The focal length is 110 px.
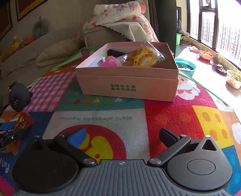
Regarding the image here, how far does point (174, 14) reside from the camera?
68.0 centimetres

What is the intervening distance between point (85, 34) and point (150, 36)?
0.293m

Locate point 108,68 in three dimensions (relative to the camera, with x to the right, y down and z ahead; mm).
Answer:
(-23, -57, 189)

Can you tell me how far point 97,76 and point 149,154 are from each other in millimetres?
159

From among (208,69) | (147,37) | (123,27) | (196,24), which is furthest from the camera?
(196,24)

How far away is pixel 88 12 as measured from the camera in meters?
0.925

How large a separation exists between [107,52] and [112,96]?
19.5 centimetres

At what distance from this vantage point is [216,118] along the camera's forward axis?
17.0 centimetres

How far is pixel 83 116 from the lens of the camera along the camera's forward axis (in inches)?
7.93

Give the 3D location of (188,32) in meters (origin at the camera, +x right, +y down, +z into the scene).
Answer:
(2.056, -2.105, 2.524)

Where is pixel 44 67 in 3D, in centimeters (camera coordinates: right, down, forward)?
(-62.0, -27.2, 70.6)

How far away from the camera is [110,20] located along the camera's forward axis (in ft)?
1.367

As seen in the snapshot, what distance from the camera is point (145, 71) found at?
177 mm

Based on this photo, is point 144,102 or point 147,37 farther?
point 147,37

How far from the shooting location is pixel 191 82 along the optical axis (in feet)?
0.846

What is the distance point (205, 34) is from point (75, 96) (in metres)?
3.216

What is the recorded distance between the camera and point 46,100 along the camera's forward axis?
25.7 cm

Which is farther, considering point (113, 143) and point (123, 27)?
point (123, 27)

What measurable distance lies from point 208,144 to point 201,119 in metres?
0.118

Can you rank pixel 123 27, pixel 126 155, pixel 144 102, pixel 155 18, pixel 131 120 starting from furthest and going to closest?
pixel 155 18
pixel 123 27
pixel 144 102
pixel 131 120
pixel 126 155

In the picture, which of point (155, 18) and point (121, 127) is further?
point (155, 18)

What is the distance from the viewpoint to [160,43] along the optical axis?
296mm

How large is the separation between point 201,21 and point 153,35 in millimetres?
2772
